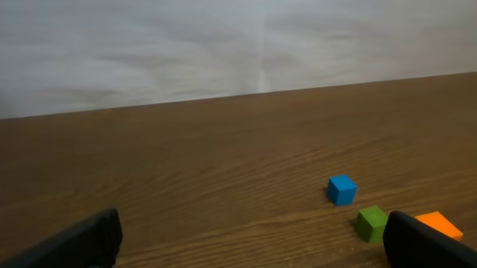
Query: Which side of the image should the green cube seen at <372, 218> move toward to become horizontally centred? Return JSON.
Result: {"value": "left"}
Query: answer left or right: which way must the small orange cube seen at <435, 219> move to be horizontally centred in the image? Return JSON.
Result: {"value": "left"}
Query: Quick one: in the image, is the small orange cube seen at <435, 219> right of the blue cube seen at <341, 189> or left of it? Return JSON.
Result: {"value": "right"}
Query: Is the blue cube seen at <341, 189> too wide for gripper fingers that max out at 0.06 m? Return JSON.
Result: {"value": false}
